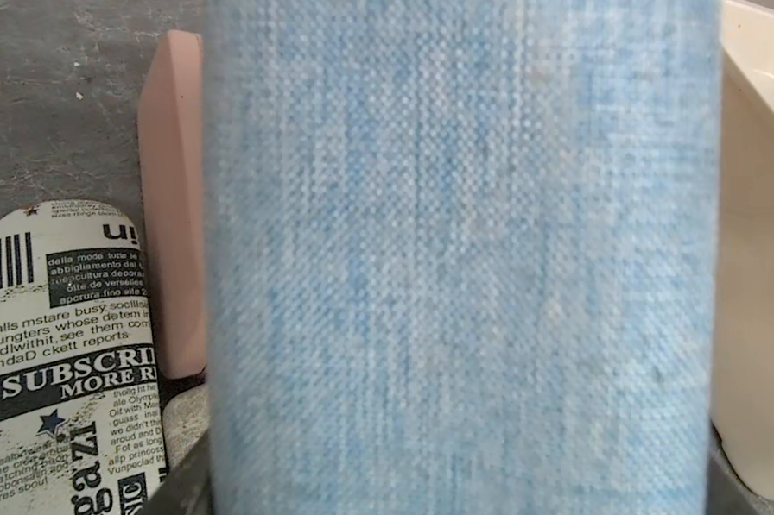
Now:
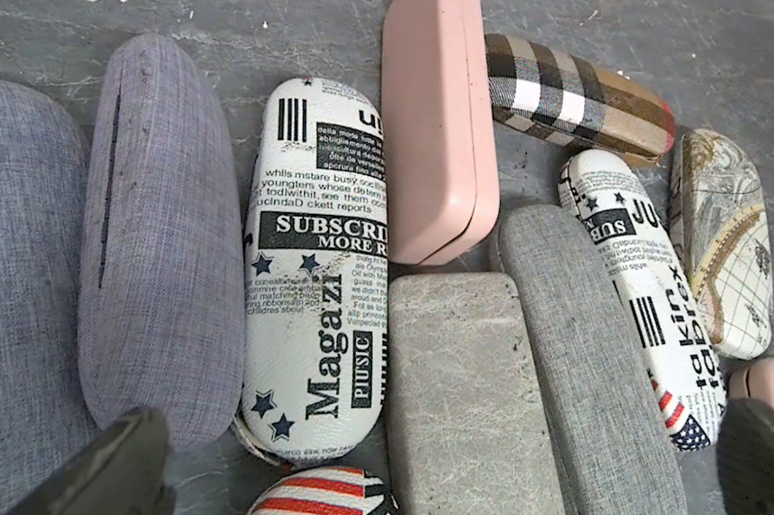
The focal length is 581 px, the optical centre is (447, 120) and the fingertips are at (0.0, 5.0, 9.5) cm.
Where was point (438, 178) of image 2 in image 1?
[194, 278]
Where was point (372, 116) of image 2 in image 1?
[122, 227]
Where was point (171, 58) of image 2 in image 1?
out of view
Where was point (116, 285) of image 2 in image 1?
out of view
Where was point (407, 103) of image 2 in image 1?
[162, 201]
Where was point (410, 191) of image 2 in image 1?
[174, 296]
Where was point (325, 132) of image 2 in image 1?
[58, 263]
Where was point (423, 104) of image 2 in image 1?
[175, 200]
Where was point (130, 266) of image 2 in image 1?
out of view
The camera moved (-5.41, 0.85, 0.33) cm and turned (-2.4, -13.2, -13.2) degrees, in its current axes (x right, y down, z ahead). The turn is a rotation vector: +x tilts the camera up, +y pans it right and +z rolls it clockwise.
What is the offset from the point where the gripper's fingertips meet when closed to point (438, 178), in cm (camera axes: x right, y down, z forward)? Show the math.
Same point in image 1: (194, 278)
Lens distortion: small
Corrected for the turn = (194, 278) rotated by (2.4, 13.2, 13.2) degrees = (318, 200)
Shift in x = 318 - 438 = -120 px
Pixels from centre = 318 - 447 = -129 px
Depth = (focal length * move right - pixels from centre * move ahead) / shift = (581 * (-5.41) - (-129) * 0.33) / (-120) = (-3143.21 - (-42.57)) / (-120) = -3100.64 / (-120) = 25.8 cm
Right of the camera: about -0.4 cm
Down from the camera: about 2.4 cm
Offset = (right, down, depth) - fingertips = (-0.4, 2.4, 25.8) - (0.0, 5.0, 9.5) = (-0.4, -2.6, 16.3) cm
Between the fingers? no
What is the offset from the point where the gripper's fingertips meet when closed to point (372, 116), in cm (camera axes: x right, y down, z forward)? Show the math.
Same point in image 1: (122, 227)
Lens distortion: small
Corrected for the turn = (122, 227) rotated by (2.4, 13.2, 13.2) degrees = (269, 138)
Shift in x = 269 - 372 = -103 px
Pixels from centre = 269 - 447 = -178 px
Depth = (focal length * move right - pixels from centre * move ahead) / shift = (581 * (-5.41) - (-178) * 0.33) / (-103) = (-3143.21 - (-58.74)) / (-103) = -3084.47 / (-103) = 29.9 cm
Right of the camera = (x - centre x) * depth / focal length = (372 - 447) * 29.9 / 581 = -3.9 cm
Down from the camera = (y - centre y) * depth / focal length = (116 - 120) * 29.9 / 581 = -0.2 cm
Offset = (right, down, depth) - fingertips = (-3.9, -0.2, 29.9) - (0.0, 5.0, 9.5) = (-3.9, -5.2, 20.4) cm
Between the fingers? no
